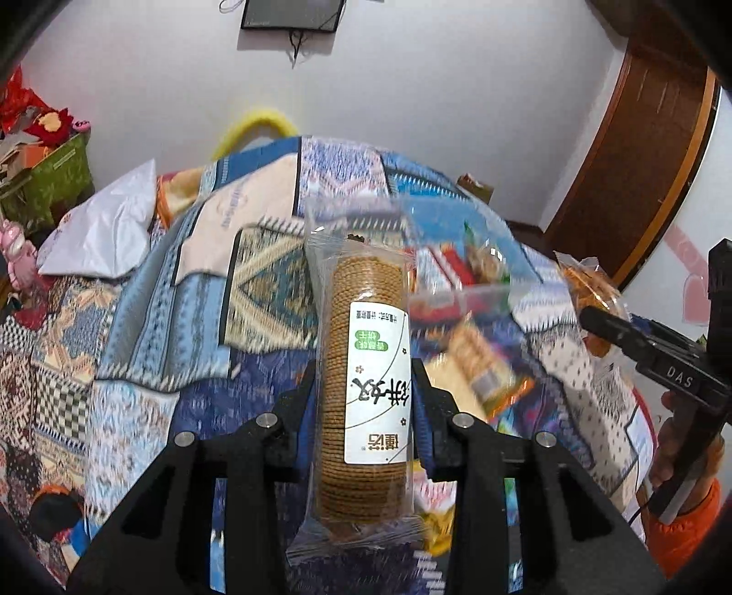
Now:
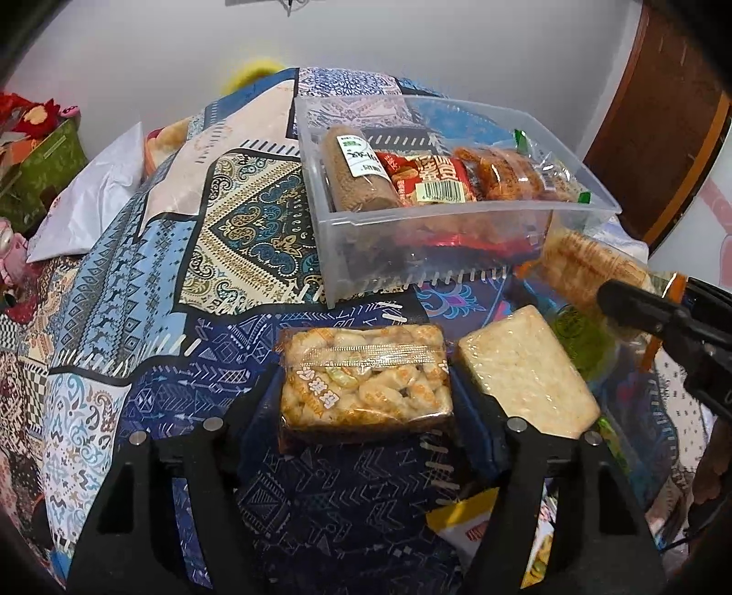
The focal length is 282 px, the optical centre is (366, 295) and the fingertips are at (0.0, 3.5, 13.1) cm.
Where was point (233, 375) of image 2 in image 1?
[262, 392]
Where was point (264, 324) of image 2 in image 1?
[282, 359]
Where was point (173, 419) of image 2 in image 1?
[225, 416]
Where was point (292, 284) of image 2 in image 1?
[300, 333]
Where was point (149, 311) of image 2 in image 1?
[195, 344]
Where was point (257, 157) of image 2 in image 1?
[271, 232]
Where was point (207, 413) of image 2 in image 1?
[247, 414]
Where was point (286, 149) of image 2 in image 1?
[292, 227]
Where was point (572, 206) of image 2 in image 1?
[496, 287]
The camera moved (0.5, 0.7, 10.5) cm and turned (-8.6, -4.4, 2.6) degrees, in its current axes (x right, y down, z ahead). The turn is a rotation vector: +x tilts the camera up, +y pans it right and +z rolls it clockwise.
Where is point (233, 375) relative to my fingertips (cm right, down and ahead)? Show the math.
Same point in image 1: (262, 392)
Lens distortion: large, but it has little effect on this depth
Without the rotation = (262, 392) rotated by (8.6, 4.4, -2.6) degrees = (293, 349)
Disparity in x = 293 - 233 = 60 px
Pixels from centre = 293 - 366 = -73 px
Depth = (focal length * move right - pixels from centre * move ahead) / disparity = (282 * 0.5 - (-73) * 10.5) / 60 = (141 - (-766.5)) / 60 = 907.5 / 60 = 15.1 cm
Right of the camera: about -8.0 cm
Down from the camera: about 4.8 cm
From the fingertips = (right, down, depth) - fingertips = (-8.0, 4.8, 15.1) - (0.0, 3.5, 13.1) = (-8.0, 1.3, 2.0) cm
Between the fingers? no
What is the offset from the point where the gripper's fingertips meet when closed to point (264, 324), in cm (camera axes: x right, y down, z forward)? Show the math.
Same point in image 1: (282, 359)
Lens distortion: small
Without the rotation = (282, 359) rotated by (8.6, 4.4, -2.6) degrees = (309, 318)
Disparity in x = 309 - 264 = 45 px
Pixels from centre = 309 - 366 = -57 px
Depth = (focal length * move right - pixels from centre * move ahead) / disparity = (282 * 0.5 - (-57) * 10.5) / 45 = (141 - (-598.5)) / 45 = 739.5 / 45 = 16.4 cm
Right of the camera: about -6.2 cm
Down from the camera: about 1.8 cm
From the fingertips = (right, down, depth) - fingertips = (-6.2, 1.8, 16.4) - (0.0, 3.5, 13.1) = (-6.2, -1.7, 3.3) cm
Between the fingers? no
